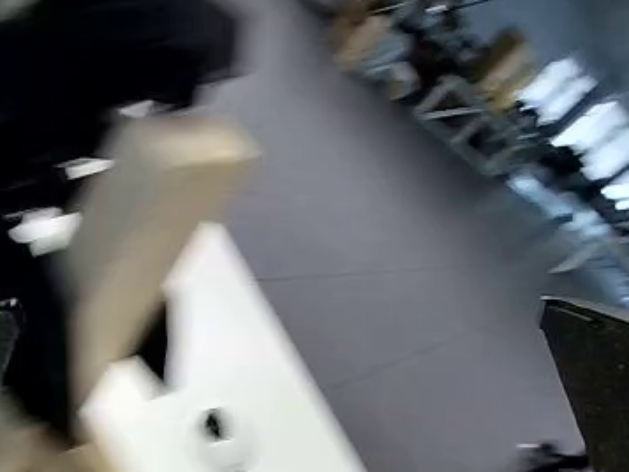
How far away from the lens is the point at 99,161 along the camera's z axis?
0.586 ft

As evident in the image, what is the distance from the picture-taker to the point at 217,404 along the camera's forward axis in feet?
1.435

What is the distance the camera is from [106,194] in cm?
16.0

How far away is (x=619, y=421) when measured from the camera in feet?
0.252

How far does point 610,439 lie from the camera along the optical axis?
7.9 centimetres

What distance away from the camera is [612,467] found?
78 mm

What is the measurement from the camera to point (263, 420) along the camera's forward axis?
464mm

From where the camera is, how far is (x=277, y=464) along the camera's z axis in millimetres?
440
